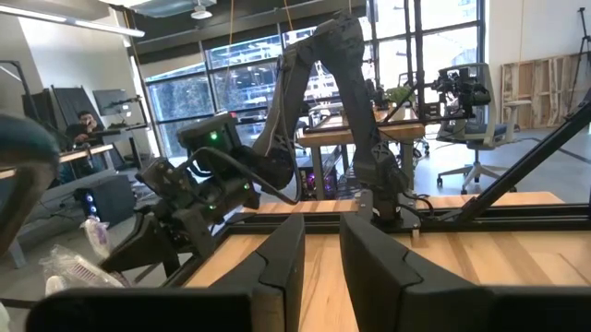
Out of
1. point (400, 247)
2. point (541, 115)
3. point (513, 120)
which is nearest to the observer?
point (400, 247)

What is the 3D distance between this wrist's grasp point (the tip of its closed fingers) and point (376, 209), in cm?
55.9

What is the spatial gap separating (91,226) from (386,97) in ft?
6.89

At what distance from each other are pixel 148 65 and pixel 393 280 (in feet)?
18.34

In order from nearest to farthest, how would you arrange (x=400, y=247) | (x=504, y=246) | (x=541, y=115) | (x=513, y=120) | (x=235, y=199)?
(x=400, y=247) → (x=235, y=199) → (x=504, y=246) → (x=513, y=120) → (x=541, y=115)

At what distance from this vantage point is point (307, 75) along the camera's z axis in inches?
18.43

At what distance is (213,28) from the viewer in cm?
443.1

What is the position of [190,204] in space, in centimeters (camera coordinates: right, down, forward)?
(-12.9, 4.3, 36.0)

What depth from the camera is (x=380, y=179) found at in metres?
0.58

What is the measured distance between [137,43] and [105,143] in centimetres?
215.9

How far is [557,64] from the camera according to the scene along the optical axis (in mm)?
3514

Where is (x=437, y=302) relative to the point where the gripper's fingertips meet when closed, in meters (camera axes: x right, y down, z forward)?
(0.012, 0.002, -0.062)

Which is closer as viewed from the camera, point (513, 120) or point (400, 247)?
point (400, 247)

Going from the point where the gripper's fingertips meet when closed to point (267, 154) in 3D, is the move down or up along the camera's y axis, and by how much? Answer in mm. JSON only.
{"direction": "up", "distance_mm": 40}

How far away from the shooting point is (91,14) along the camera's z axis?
3.99 meters

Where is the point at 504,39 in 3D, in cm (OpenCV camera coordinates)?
(249.4, -156.2, 355.9)

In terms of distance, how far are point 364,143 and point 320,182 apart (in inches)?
54.18

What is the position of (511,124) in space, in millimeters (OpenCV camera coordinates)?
(1783, -374, 2470)

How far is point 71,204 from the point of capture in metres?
3.30

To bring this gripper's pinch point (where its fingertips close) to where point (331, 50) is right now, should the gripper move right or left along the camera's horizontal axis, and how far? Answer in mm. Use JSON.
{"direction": "right", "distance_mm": 46}

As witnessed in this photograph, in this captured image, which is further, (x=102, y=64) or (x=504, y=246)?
(x=102, y=64)

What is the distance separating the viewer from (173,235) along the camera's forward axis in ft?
1.14

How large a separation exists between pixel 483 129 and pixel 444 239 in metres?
2.27

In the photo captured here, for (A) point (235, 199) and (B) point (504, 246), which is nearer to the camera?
(A) point (235, 199)

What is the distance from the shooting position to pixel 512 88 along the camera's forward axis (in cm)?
366.9

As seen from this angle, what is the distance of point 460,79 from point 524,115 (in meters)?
2.73

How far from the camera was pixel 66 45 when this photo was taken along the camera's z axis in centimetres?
397.6
